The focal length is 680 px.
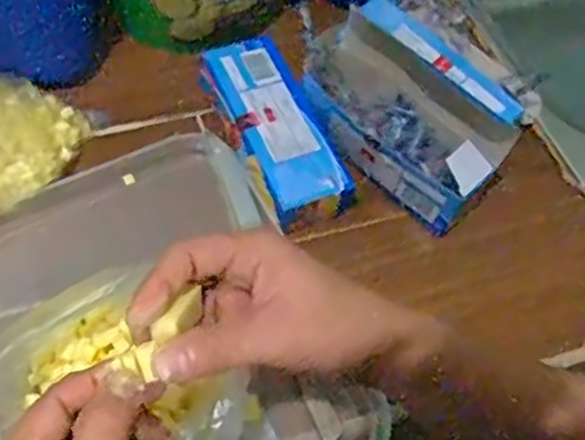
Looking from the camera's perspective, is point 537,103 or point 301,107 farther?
point 537,103

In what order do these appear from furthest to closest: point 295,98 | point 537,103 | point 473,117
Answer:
point 537,103, point 295,98, point 473,117

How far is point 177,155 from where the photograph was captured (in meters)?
0.585

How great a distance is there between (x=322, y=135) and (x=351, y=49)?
0.082m

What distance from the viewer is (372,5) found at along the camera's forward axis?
63.5 centimetres

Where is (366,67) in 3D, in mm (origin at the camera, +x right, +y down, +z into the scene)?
(64, -133, 589)

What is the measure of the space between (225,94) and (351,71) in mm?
113

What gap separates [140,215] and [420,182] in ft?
0.798

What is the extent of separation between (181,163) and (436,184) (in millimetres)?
217

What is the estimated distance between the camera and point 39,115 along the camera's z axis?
56.5 cm

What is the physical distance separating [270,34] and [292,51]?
2.8 cm

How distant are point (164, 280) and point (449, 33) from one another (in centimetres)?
45.1

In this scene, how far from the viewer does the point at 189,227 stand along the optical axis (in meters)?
0.606

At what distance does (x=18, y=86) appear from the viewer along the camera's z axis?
22.21 inches

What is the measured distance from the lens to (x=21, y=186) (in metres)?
0.533

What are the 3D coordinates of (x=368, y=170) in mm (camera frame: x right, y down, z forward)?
(65, -43, 589)

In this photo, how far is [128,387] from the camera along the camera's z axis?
0.292m

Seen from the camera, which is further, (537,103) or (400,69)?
(537,103)

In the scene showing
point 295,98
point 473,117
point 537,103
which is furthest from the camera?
point 537,103

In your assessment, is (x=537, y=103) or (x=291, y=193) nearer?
(x=291, y=193)

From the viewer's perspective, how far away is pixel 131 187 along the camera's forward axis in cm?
58.6

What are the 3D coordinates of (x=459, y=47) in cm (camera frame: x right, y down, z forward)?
(15.8, -16.4, 64.3)

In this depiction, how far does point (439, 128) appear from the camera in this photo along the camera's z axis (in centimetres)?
57.4
